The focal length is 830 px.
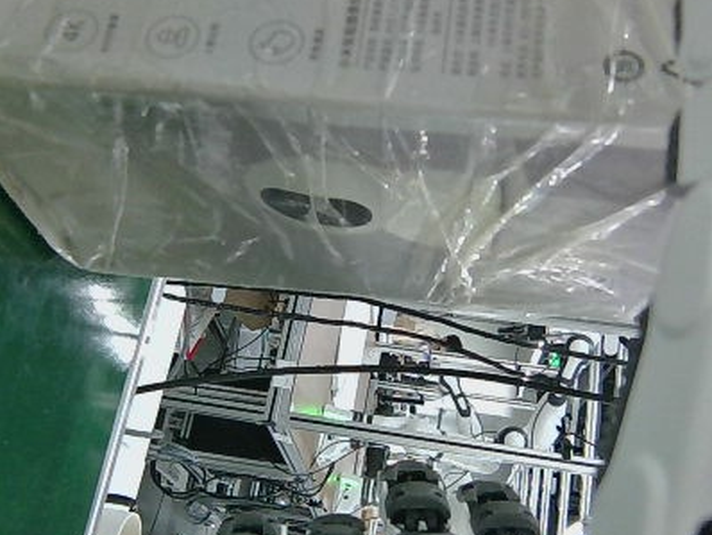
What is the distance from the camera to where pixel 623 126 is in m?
0.140

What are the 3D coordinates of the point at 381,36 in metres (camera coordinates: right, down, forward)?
(0.005, -0.042, 0.157)

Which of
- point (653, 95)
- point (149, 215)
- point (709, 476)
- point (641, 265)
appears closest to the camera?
point (709, 476)

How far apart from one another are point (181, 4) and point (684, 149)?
115 millimetres

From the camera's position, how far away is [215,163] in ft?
0.579

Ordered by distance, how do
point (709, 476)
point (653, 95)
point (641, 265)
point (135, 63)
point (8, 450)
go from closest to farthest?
1. point (709, 476)
2. point (653, 95)
3. point (135, 63)
4. point (641, 265)
5. point (8, 450)

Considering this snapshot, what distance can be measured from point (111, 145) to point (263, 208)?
0.116ft

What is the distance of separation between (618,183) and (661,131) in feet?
0.053

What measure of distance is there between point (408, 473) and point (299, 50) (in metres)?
0.102

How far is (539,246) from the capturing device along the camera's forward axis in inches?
7.16

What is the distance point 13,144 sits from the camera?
0.184 m

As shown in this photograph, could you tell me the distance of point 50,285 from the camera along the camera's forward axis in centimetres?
24.1

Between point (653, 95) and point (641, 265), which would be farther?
point (641, 265)

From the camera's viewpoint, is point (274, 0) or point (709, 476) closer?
point (709, 476)

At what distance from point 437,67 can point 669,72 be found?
3.9 centimetres

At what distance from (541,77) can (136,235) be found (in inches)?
4.46

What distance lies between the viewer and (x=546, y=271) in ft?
0.630

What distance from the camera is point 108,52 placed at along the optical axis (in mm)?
164

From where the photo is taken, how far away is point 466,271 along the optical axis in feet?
0.652

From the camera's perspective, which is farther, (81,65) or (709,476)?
(81,65)

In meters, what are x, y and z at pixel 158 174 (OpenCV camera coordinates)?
(-0.044, -0.020, 0.186)

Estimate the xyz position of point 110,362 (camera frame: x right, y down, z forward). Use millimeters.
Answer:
(-88, 34, 294)

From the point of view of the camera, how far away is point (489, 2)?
15.7 cm
